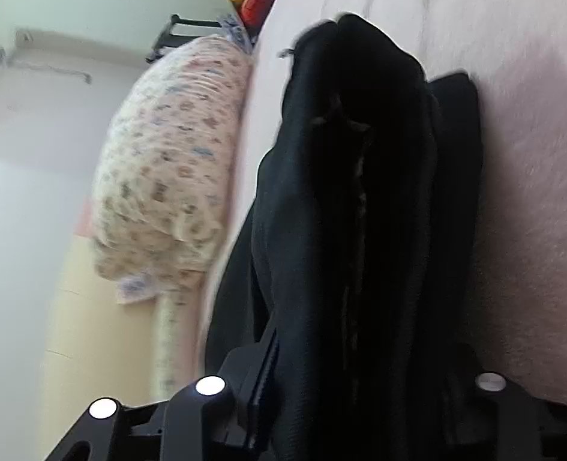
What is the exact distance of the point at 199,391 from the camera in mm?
78

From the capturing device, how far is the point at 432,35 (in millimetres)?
149

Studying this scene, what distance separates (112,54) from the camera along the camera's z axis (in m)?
2.195

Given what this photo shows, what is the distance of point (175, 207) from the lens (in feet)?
2.334

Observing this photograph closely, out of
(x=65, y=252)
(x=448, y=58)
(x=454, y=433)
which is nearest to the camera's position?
(x=454, y=433)

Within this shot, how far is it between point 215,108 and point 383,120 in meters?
0.810

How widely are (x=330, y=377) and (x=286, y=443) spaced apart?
0.75 inches

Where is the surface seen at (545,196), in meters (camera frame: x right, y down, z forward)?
(0.069, -0.009, 0.080)

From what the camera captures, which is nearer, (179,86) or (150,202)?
(150,202)

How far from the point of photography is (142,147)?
75.6 cm

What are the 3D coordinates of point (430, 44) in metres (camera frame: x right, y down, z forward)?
(0.067, -0.089, 0.150)

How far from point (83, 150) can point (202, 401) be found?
2094 mm

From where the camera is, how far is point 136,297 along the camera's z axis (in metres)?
1.294

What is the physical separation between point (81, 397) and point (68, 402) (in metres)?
0.061

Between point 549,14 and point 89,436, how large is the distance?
0.169m

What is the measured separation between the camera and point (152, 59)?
5.758 ft

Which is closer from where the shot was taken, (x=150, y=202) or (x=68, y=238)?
(x=150, y=202)

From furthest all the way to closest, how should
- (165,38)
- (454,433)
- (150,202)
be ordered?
(165,38) → (150,202) → (454,433)

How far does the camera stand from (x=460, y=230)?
0.098 meters

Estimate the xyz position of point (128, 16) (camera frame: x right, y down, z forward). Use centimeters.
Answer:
(-108.7, -136.6, 199.1)

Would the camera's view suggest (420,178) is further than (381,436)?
Yes

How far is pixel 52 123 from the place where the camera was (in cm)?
181.4

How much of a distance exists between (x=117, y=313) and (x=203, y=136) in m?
0.852
